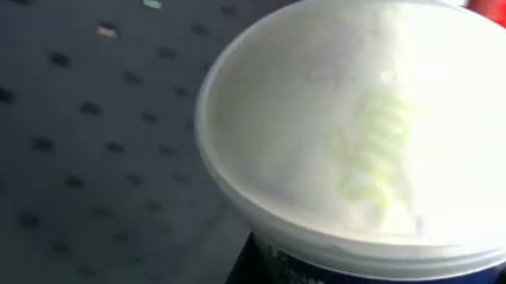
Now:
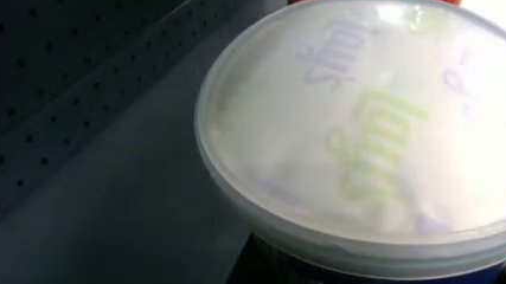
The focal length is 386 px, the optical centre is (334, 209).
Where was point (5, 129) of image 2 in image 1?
[161, 197]
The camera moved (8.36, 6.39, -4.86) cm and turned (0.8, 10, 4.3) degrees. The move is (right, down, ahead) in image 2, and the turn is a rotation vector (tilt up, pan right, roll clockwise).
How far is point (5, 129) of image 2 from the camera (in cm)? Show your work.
Same point in image 1: (161, 197)
Lens distortion: too large to triangulate
Depth by eye ≈ 27.4 cm
